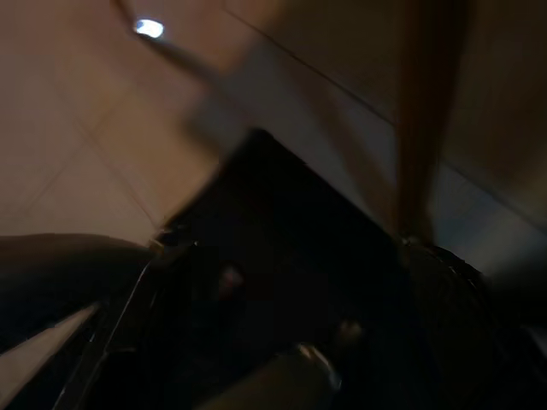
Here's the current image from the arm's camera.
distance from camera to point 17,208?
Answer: 1046mm.
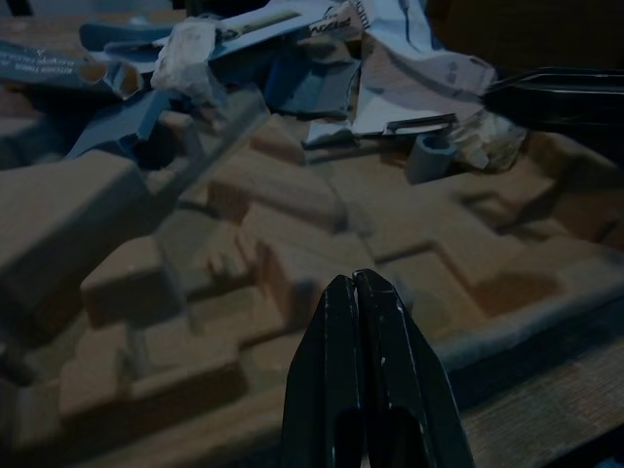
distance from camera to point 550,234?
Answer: 254mm.
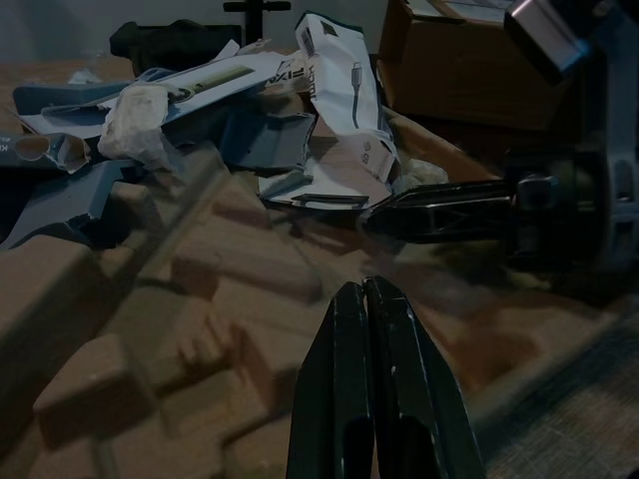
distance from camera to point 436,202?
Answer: 216mm.
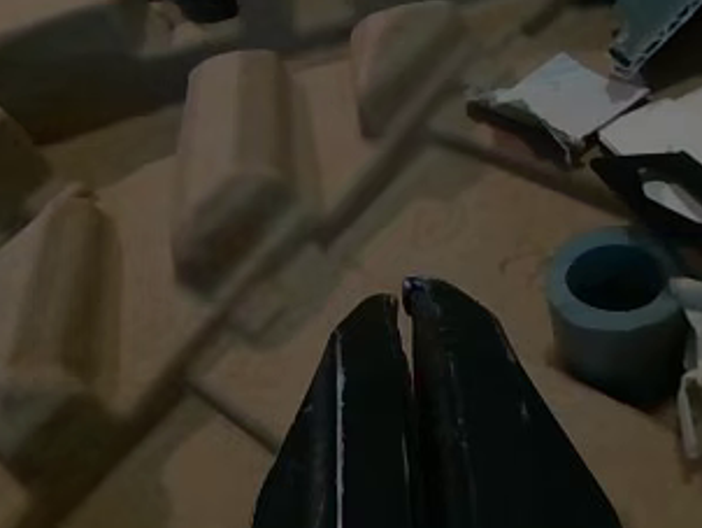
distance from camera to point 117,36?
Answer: 286mm.
